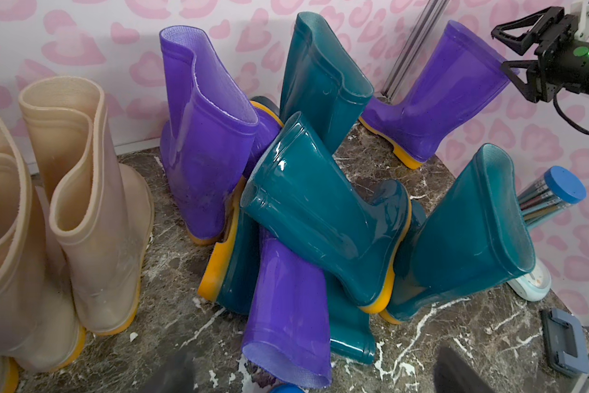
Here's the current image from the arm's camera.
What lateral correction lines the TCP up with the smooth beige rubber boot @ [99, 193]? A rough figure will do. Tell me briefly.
Looks like 15 centimetres to the left.
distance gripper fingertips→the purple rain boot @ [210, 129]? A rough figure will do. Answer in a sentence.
I'd put it at 27 centimetres.
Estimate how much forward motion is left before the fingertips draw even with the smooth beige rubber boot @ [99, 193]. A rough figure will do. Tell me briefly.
About 13 centimetres, forward only.
